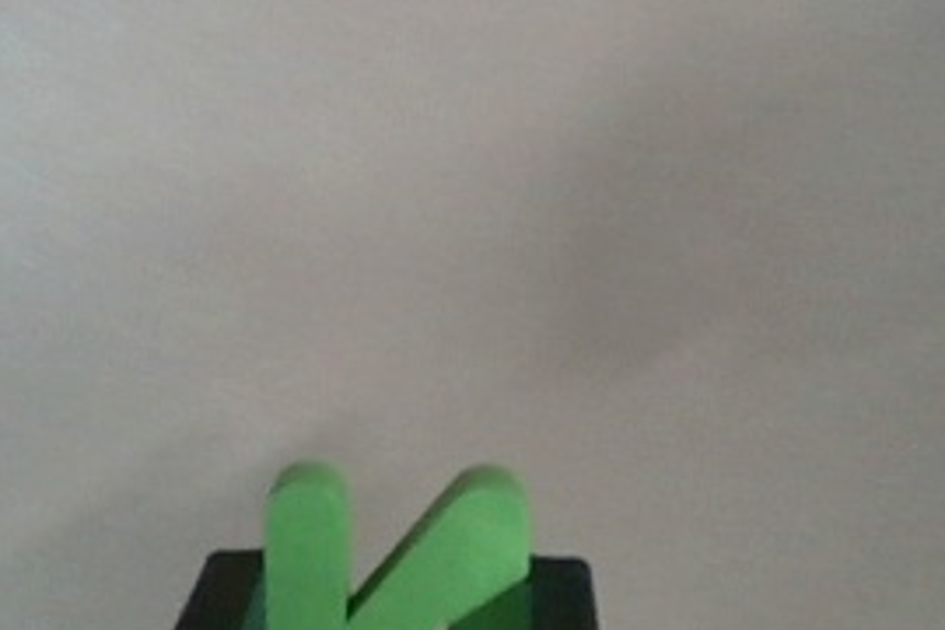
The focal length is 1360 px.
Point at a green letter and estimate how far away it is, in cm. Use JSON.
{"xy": [386, 610], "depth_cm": 14.0}
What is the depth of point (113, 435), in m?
0.224
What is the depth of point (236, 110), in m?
0.214
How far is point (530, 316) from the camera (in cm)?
22.1
